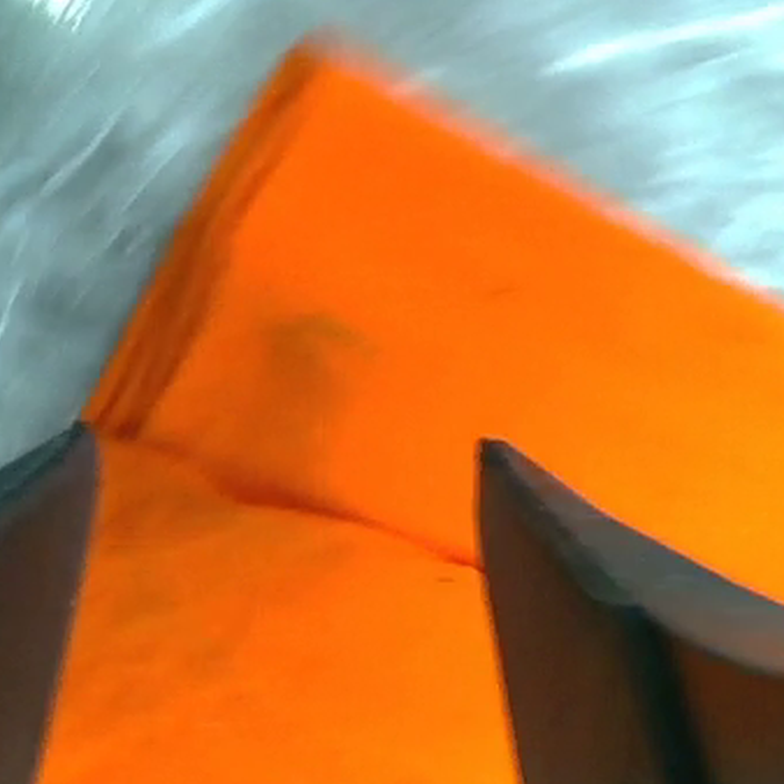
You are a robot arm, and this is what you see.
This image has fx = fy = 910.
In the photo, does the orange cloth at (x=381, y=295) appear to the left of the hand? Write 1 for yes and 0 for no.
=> 0
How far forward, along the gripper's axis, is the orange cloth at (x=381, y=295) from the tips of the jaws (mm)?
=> 77 mm
